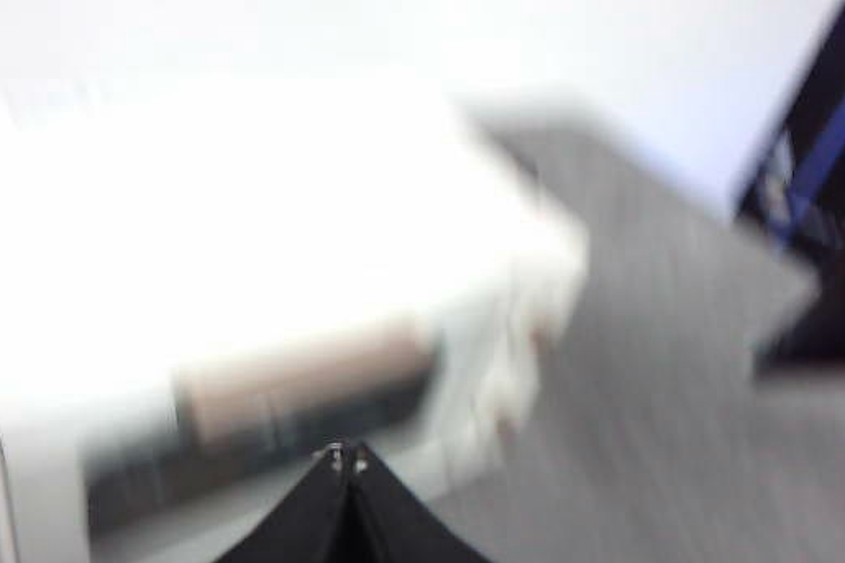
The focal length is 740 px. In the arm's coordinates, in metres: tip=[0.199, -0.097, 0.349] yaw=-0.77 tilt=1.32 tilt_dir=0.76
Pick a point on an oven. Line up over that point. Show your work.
Oven: pixel (223, 250)
Going straight down, the gripper lands: below the picture
Offset right in the picture ≈ -0.050 m
Offset up in the picture ≈ 0.267 m
Picture right, in the arm's axes = (cos(yaw), sin(yaw)) = (cos(-0.77), sin(-0.77)) = (0.718, -0.696)
Picture up, in the arm's axes = (-sin(yaw), cos(yaw)) = (0.696, 0.718)
Move = offset right × picture right + offset up × picture up = -0.050 × (0.718, -0.696) + 0.267 × (0.696, 0.718) = (0.150, 0.227) m
Goal = tip + move = (0.199, -0.097) + (0.150, 0.227) = (0.349, 0.130) m
Distance to move = √(0.150² + 0.227²) = 0.272 m
Lined up to begin with (within 0.02 m)? 0.272 ≥ 0.02, so no
